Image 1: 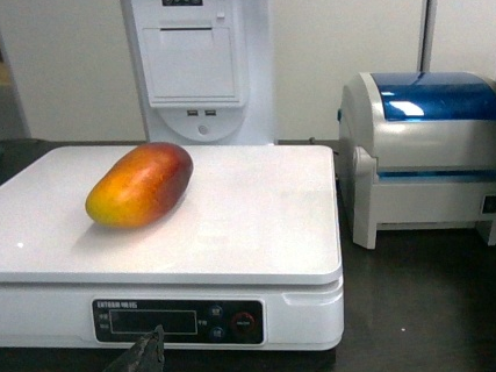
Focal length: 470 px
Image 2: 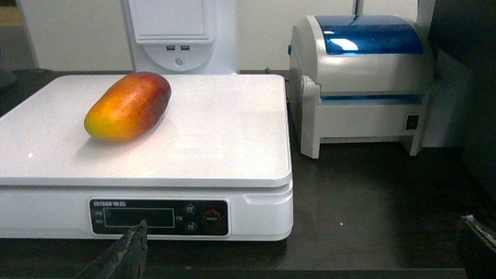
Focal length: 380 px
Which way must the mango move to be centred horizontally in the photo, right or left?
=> right
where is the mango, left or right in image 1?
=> left
